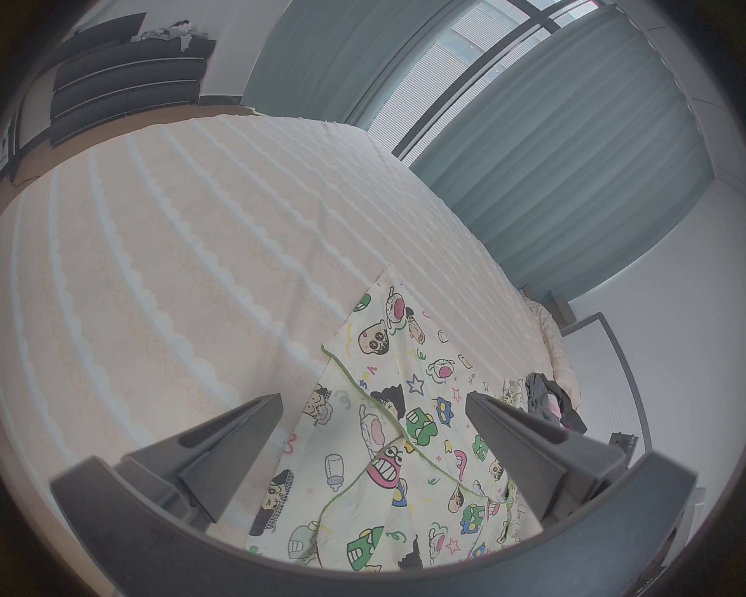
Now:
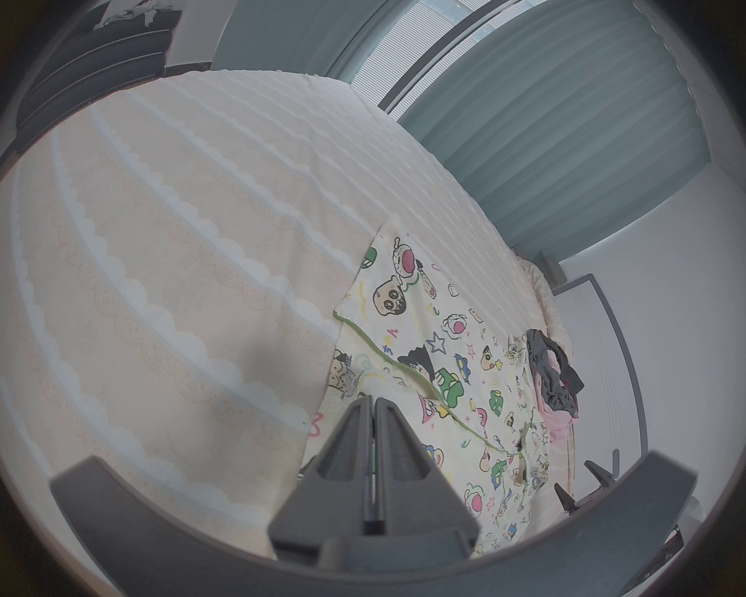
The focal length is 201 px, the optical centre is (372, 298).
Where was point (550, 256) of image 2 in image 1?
[559, 296]
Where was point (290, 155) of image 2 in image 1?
[300, 210]
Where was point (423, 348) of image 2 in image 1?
[399, 387]
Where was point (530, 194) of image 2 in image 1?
[538, 235]
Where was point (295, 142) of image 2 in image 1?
[306, 197]
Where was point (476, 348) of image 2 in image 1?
[462, 393]
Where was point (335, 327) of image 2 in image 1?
[321, 366]
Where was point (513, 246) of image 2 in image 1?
[522, 287]
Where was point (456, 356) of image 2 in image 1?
[437, 398]
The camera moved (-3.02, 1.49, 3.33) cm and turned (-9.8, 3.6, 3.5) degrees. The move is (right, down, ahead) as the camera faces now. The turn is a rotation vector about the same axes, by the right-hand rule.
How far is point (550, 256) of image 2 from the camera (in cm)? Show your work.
In image 1: (559, 296)
Lens distortion: too large to triangulate
Depth ≈ 137.7 cm
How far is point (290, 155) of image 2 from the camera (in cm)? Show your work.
In image 1: (300, 210)
Lens distortion: too large to triangulate
Depth ≈ 23.0 cm
